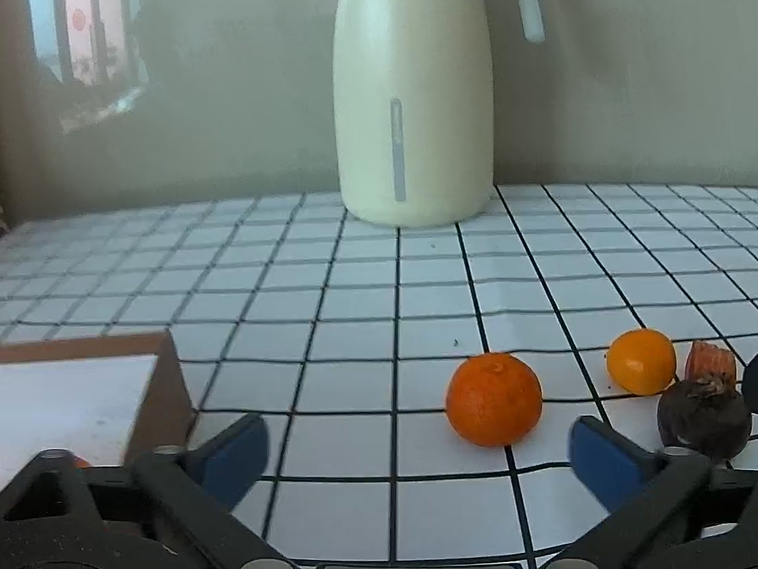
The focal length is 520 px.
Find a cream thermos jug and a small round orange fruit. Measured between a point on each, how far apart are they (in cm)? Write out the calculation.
Cream thermos jug: pixel (414, 74), depth ≈ 35.4 cm
Small round orange fruit: pixel (495, 401), depth ≈ 19.3 cm
Difference across the image ≈ 20.4 cm
Depth difference = 35.4 - 19.3 = 16.1 cm
Straight-line distance = √(difference across the image² + depth difference²) = √(20.4² + 16.1²) = 26.0 cm
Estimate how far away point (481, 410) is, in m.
0.194
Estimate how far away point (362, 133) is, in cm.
38.1
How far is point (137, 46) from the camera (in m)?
0.450
